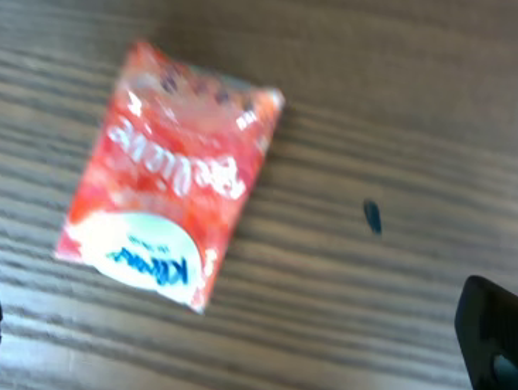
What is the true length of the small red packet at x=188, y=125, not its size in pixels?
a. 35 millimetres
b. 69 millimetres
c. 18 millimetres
b
